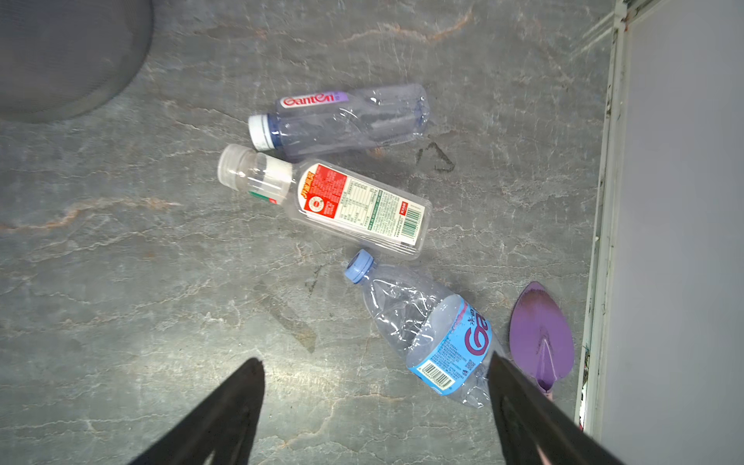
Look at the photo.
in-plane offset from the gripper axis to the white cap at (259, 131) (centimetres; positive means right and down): -10.9, -4.9
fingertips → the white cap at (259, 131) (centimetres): 23.5
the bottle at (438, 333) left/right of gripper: right
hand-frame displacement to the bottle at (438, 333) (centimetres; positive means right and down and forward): 6.3, 11.8, 12.1
